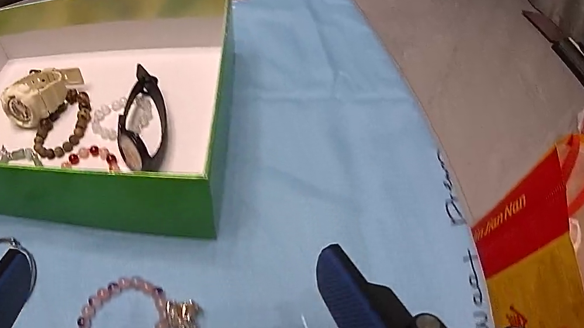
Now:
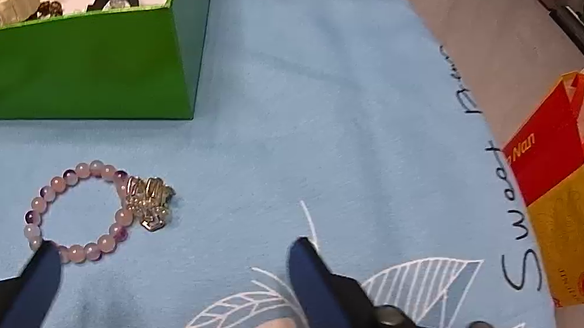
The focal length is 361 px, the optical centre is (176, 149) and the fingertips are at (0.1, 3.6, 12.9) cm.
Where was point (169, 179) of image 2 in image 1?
[198, 299]
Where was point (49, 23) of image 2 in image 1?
[92, 174]
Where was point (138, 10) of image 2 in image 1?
[178, 173]
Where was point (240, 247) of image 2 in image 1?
out of view
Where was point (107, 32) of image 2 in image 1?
[147, 187]
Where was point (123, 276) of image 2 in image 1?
out of view
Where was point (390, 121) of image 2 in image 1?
[385, 244]
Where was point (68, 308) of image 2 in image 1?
out of view
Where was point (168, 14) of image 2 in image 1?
[205, 184]
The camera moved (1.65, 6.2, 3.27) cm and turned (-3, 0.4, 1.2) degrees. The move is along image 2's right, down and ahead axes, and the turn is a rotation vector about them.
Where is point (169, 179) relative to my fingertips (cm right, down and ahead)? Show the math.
In image 1: (198, 299)
Lens distortion: too large to triangulate
Estimated depth ≈ 17.7 cm
Right of the camera = (x - centre x) · depth / focal length = (169 - 176) · 17.7 / 361 = -0.3 cm
Down from the camera = (y - centre y) · depth / focal length = (179 - 149) · 17.7 / 361 = 1.5 cm
Offset = (right, down, depth) - fingertips = (-0.3, 1.5, 17.7) - (0.1, 3.6, 12.9) = (-0.4, -2.1, 4.8) cm
Between the fingers? no
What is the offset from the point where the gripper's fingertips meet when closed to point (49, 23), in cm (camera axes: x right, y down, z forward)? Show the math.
In image 1: (92, 174)
Lens distortion: too large to triangulate
Estimated depth ≈ 15.0 cm
Right of the camera ≈ -5.7 cm
Down from the camera ≈ -5.8 cm
Offset = (right, down, depth) - fingertips = (-5.7, -5.8, 15.0) - (0.1, 3.6, 12.9) = (-5.8, -9.4, 2.1) cm
Between the fingers? no
